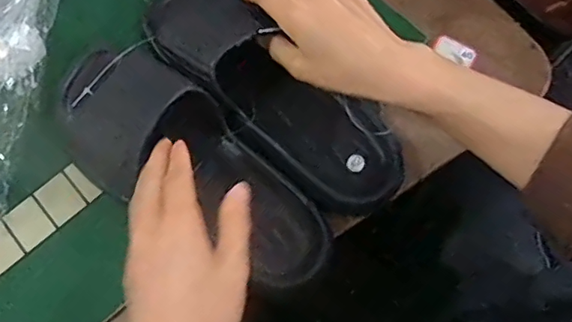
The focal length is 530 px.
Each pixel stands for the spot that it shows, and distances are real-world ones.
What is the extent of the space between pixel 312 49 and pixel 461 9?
196 mm

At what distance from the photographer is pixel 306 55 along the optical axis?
1.300 ft

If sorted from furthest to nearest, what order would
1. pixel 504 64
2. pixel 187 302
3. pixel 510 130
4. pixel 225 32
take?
1. pixel 504 64
2. pixel 225 32
3. pixel 510 130
4. pixel 187 302

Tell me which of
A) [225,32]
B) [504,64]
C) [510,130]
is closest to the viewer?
[510,130]

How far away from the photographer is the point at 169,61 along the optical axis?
426mm

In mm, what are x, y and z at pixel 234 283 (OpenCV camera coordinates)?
(-31, 70, 309)

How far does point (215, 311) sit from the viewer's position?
0.300m

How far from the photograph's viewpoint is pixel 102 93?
0.438 m

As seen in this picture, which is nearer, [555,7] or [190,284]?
[190,284]

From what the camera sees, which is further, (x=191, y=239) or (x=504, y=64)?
(x=504, y=64)

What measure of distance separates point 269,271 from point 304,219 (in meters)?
0.048

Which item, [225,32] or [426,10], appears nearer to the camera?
[225,32]

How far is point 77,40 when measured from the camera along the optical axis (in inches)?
18.21

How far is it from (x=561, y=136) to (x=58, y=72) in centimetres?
38.9

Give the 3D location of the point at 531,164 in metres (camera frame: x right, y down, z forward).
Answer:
(0.162, 0.002, 0.377)

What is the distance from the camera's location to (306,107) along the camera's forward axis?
438 mm

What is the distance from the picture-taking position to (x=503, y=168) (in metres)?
0.393

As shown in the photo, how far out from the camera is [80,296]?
1.296 feet

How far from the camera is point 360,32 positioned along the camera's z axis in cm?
38.3

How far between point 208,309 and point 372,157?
0.200 metres

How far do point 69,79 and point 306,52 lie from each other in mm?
209

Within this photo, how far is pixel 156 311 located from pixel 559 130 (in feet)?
0.914

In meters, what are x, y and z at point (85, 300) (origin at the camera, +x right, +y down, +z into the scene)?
(-0.154, 0.106, 0.396)
